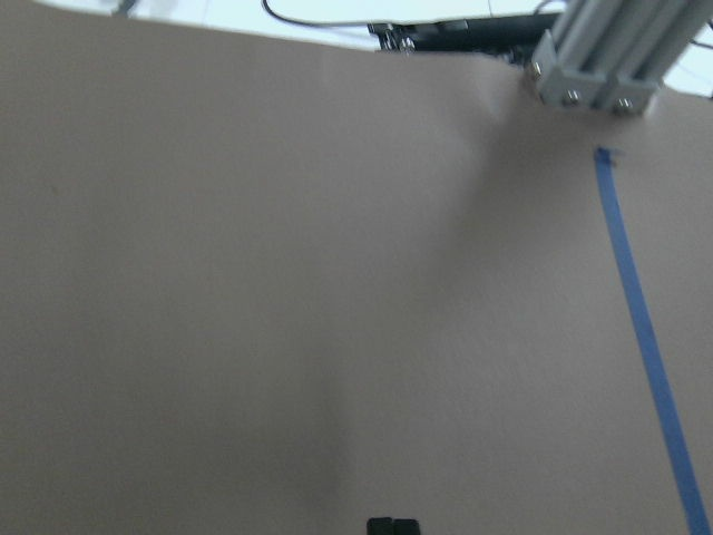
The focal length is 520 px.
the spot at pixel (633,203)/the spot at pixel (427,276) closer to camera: the spot at pixel (427,276)
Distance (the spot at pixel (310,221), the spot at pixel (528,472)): 6 inches
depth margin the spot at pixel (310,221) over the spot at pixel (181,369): 2 inches
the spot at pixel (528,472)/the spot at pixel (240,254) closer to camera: the spot at pixel (528,472)
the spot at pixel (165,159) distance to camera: 11 inches
